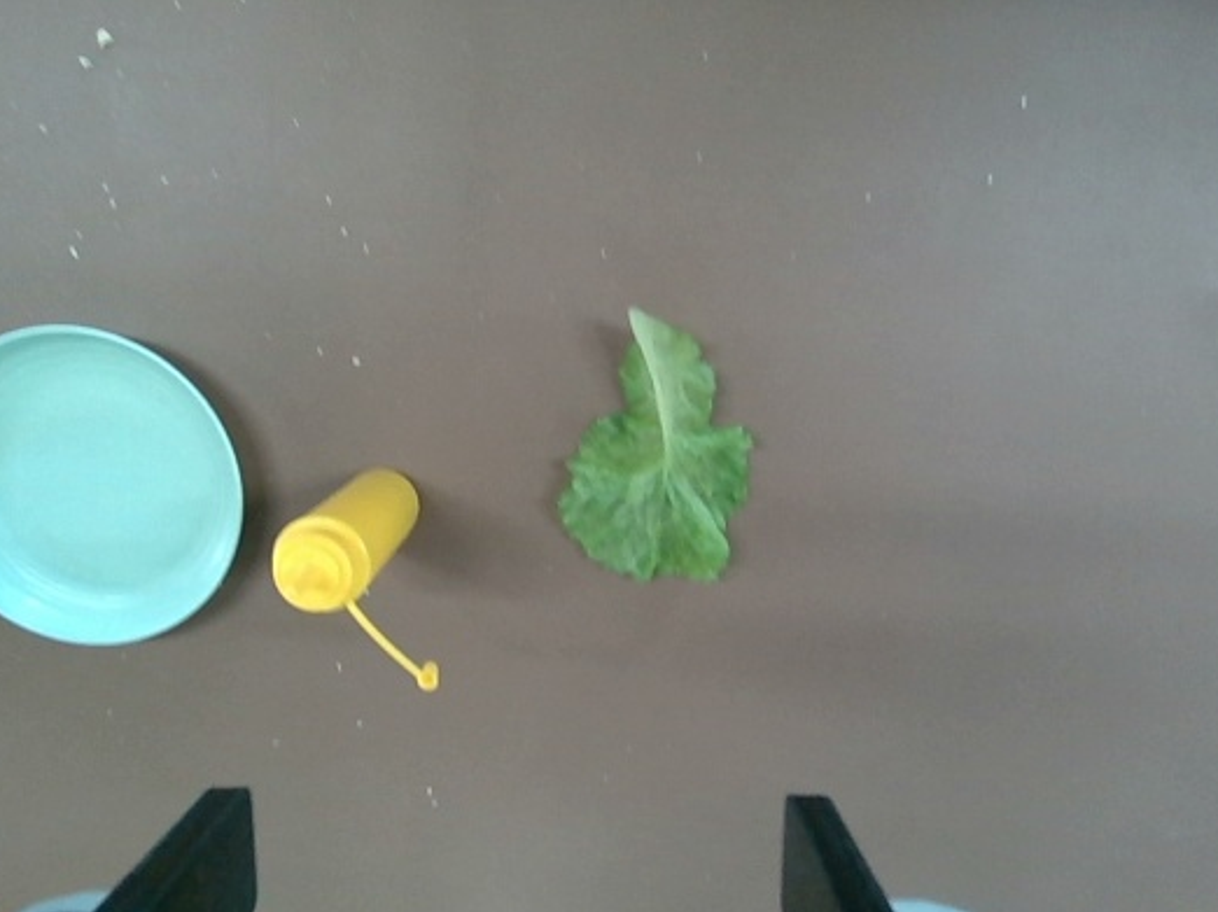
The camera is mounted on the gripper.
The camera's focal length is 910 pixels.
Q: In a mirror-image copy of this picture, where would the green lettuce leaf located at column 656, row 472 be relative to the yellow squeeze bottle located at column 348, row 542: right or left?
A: left
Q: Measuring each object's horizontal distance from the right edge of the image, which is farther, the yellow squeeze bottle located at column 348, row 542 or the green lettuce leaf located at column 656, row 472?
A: the yellow squeeze bottle
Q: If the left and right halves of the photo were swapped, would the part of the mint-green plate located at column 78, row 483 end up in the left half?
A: no
